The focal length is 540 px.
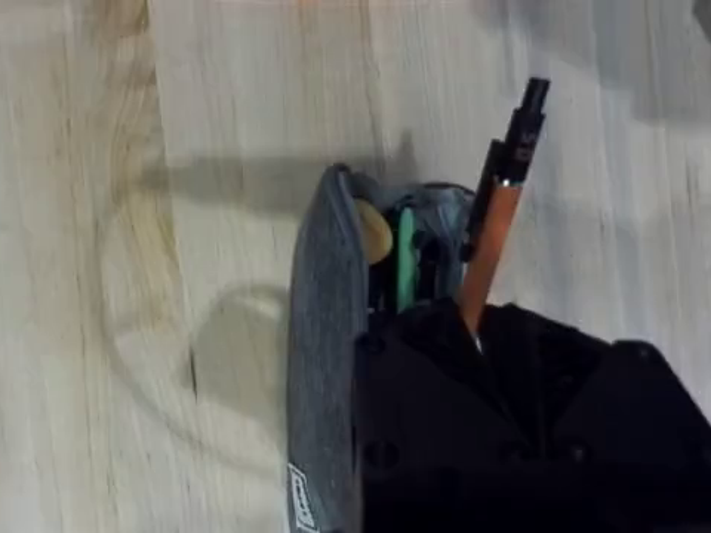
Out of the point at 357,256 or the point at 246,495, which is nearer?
the point at 357,256

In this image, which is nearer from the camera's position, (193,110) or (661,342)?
(193,110)

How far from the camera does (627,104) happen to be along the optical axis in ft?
1.17

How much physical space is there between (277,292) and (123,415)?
12.3 centimetres

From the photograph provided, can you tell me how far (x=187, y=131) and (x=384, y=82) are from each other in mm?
128

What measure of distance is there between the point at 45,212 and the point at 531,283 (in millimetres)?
309

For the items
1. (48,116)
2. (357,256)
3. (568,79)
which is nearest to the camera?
(357,256)

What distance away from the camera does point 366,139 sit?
13.53 inches

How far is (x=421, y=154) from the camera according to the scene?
347mm

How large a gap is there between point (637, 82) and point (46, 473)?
452 mm

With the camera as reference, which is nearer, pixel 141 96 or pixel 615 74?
pixel 141 96

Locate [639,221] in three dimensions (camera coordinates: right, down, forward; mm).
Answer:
(186, -29, 359)

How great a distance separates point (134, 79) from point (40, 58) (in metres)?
0.06

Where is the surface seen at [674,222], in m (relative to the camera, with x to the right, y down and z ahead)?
(0.210, -0.029, 0.360)

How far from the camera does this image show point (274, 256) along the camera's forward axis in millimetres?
339

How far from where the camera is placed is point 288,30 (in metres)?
0.34

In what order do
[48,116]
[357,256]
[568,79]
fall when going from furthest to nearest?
[568,79]
[48,116]
[357,256]

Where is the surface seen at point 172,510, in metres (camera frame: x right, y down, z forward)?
(-0.115, 0.154, 0.336)

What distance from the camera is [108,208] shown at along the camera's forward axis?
0.33m

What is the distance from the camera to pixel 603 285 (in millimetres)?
357

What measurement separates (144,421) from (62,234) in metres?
0.13

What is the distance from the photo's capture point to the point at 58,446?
330 mm

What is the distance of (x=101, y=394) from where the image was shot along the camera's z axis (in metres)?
0.33
